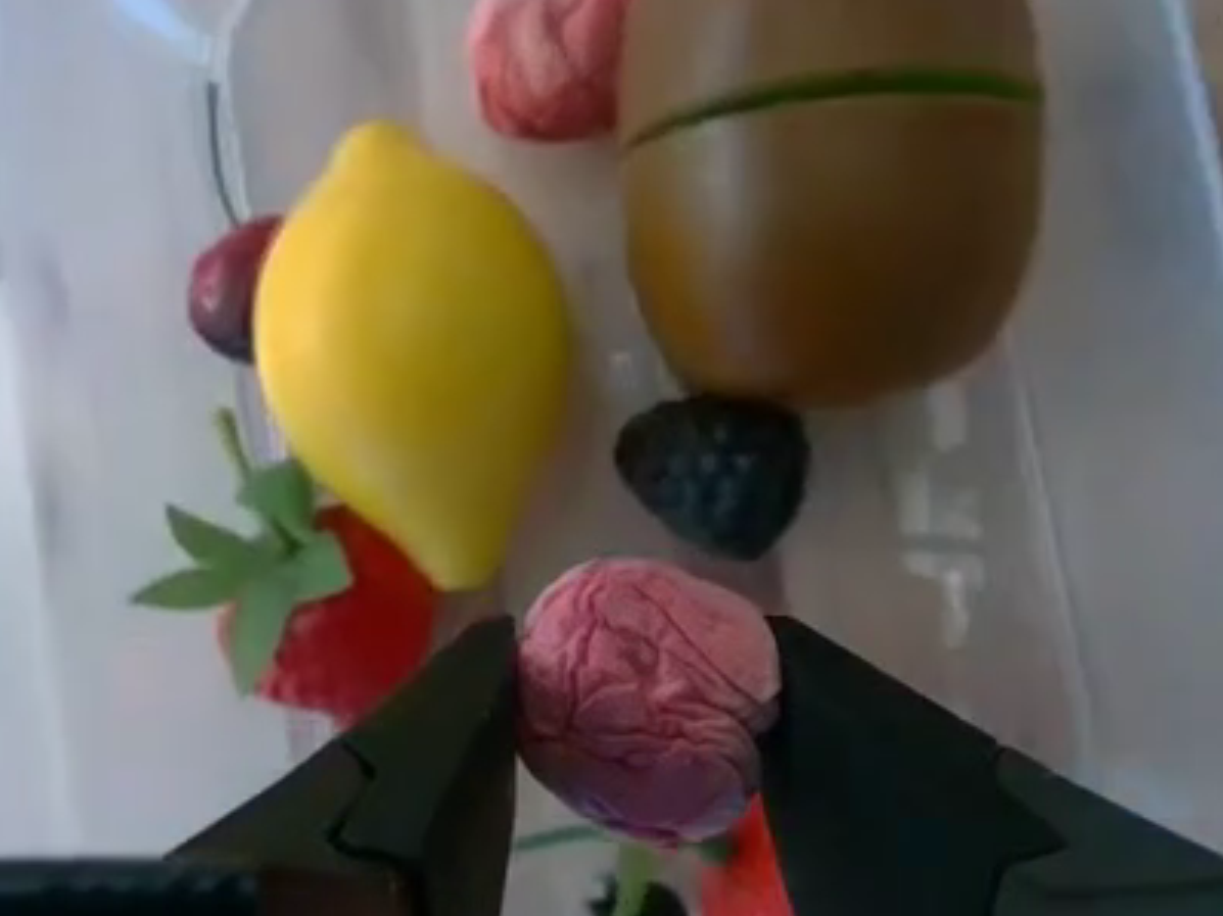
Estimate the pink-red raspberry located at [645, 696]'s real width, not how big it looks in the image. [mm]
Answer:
Somewhere near 24 mm.
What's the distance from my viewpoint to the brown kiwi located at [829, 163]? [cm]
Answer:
Approximately 10 cm.
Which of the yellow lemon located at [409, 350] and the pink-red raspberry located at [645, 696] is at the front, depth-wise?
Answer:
The pink-red raspberry sits closer.
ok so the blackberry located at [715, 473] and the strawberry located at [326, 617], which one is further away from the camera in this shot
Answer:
The strawberry, it's more distant.
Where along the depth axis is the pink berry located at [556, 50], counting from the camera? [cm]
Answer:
14 cm or so.
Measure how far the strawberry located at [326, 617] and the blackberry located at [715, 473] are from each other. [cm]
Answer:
About 6 cm apart.
